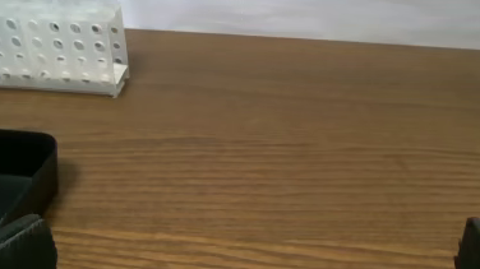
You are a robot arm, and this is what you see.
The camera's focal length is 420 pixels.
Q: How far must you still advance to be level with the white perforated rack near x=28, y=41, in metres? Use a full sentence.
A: Counting only the direction the gripper points, the white perforated rack near x=28, y=41 is ahead of the jaw tips by 0.346m.
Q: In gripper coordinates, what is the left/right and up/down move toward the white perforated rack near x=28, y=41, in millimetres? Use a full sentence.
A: To center the white perforated rack near x=28, y=41 on the tool axis, the gripper moves 245mm to the left and 66mm down.
